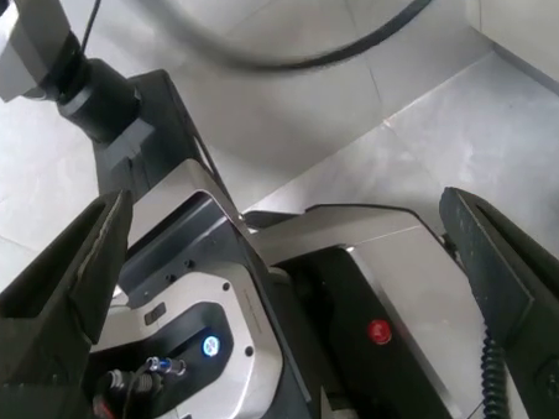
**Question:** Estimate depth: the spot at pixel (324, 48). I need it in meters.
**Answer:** 0.749 m

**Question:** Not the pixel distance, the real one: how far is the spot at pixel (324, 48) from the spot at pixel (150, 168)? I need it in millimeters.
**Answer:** 404 mm

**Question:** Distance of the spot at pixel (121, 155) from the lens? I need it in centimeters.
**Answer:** 58.8 cm

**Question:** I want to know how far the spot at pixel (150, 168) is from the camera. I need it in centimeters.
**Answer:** 55.3 cm

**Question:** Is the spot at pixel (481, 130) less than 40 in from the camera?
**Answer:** yes

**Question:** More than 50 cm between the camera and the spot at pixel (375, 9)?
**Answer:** yes

